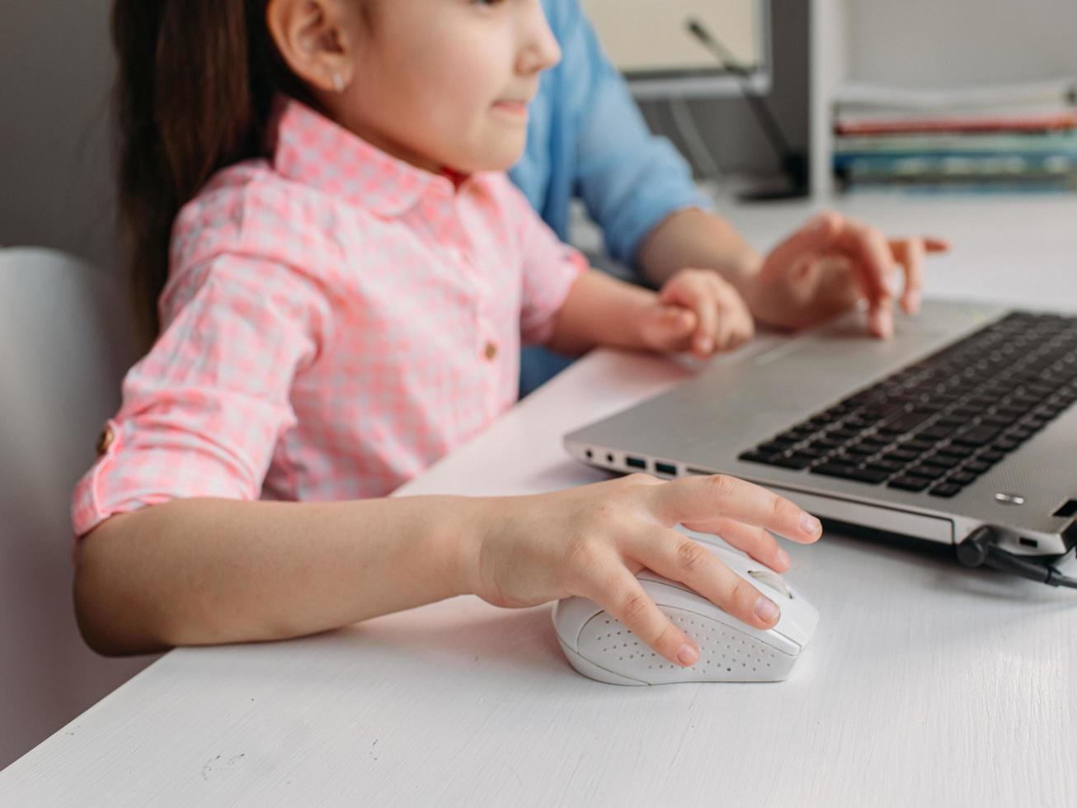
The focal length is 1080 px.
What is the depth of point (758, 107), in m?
1.649
